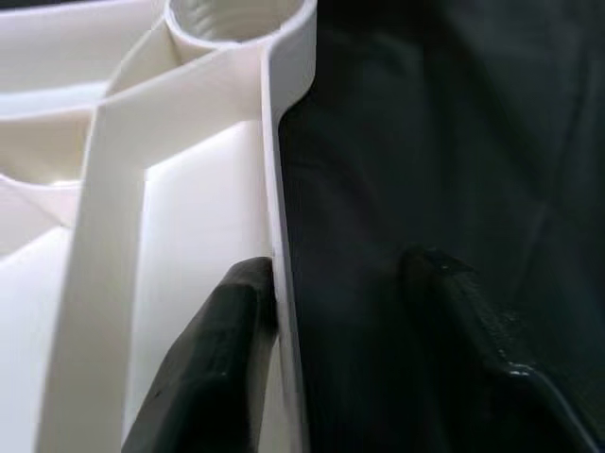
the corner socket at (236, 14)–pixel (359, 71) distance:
5.6 cm
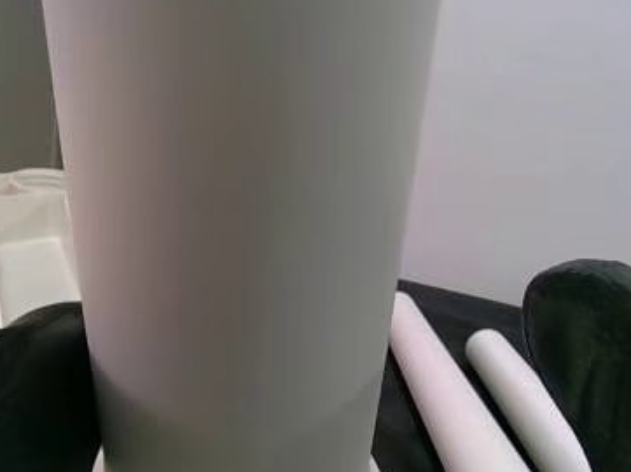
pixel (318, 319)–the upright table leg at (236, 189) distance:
1.6 cm
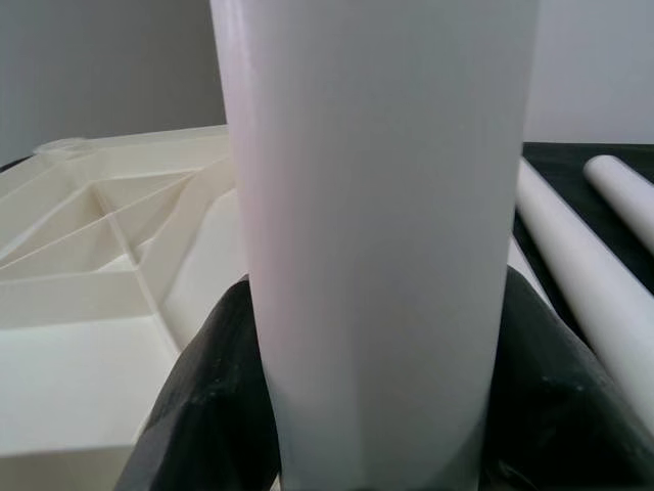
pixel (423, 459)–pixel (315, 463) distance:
1.6 cm
